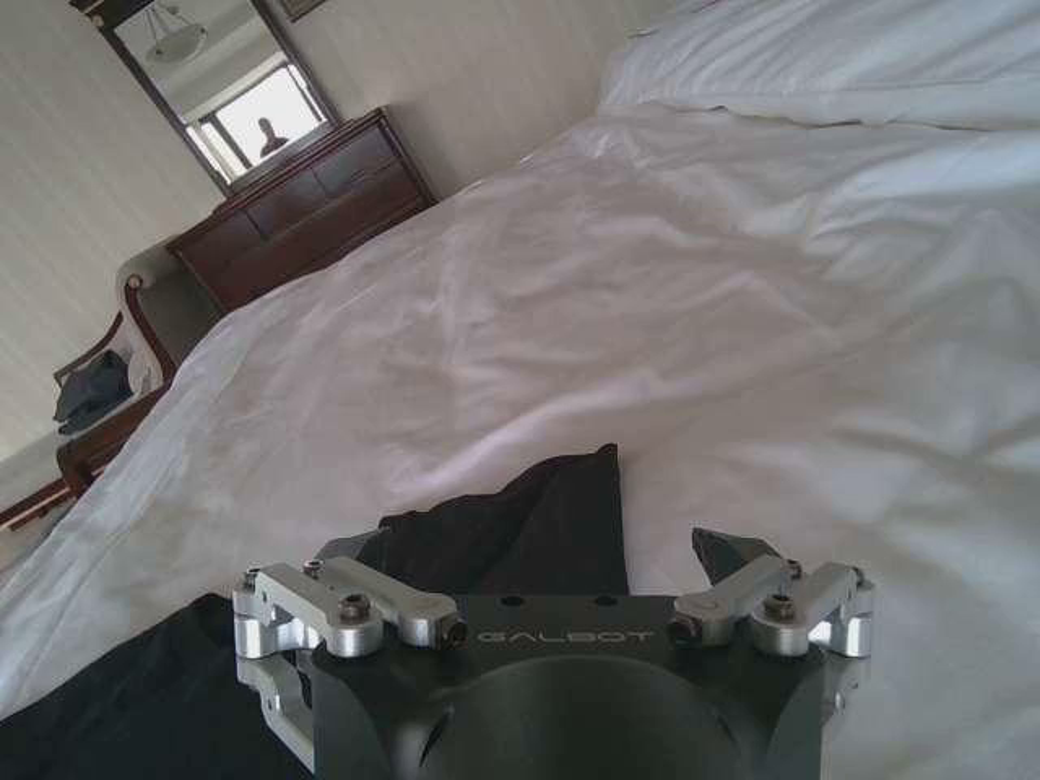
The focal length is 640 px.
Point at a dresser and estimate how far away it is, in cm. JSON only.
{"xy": [345, 190], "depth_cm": 285.0}
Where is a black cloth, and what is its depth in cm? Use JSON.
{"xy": [156, 710], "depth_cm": 40.1}
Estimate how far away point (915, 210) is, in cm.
41.9
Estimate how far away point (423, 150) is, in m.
3.24
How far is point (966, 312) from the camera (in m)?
0.32
